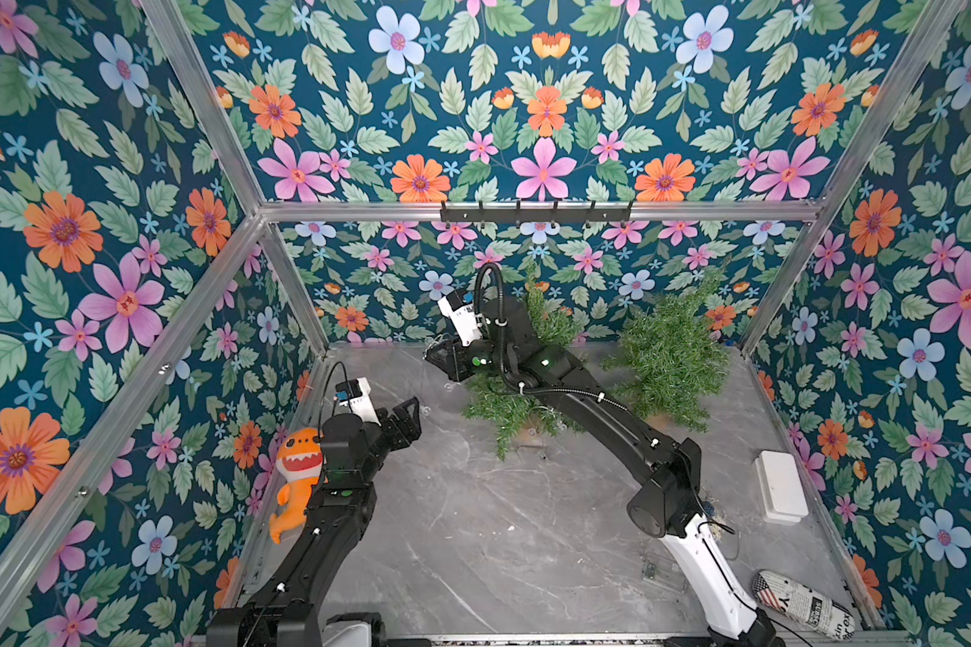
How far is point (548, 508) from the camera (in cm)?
93.4
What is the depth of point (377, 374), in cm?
116.6
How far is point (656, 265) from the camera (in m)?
1.080
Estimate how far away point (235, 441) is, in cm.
91.3
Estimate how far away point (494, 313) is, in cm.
65.0
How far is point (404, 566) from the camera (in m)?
0.863
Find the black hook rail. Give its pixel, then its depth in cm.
(449, 215), 93.3 cm
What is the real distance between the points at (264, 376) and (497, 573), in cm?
68.0
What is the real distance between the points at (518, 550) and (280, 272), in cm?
83.4
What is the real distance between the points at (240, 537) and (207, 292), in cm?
50.2
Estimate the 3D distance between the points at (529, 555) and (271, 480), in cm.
62.0
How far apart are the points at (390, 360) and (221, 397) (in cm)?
42.1
